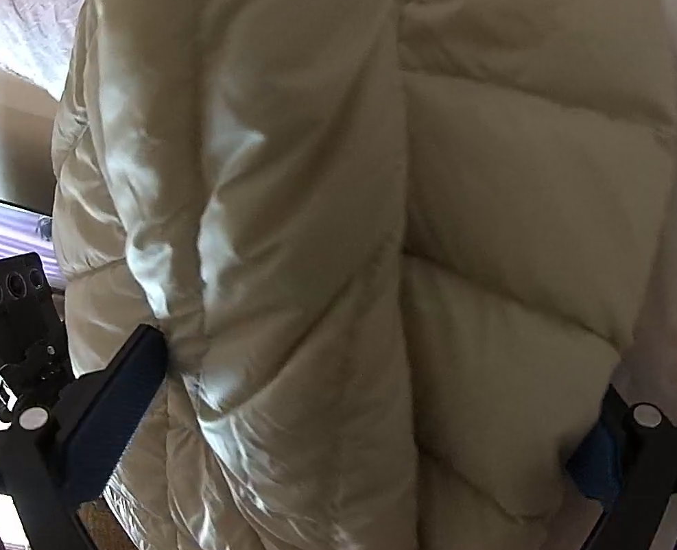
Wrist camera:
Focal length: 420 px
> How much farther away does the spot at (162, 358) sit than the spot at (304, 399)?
It's 2.8 cm deeper.
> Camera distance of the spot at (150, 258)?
It's 9.2 cm away.
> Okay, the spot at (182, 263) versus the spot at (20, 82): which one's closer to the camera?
The spot at (182, 263) is the nearer one.
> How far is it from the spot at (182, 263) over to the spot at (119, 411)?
3.8 cm
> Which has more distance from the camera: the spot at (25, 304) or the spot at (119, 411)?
The spot at (25, 304) is the more distant one.
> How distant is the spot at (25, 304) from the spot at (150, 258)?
Straight line: 25.4 cm.
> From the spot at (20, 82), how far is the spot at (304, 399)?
~89.8 cm
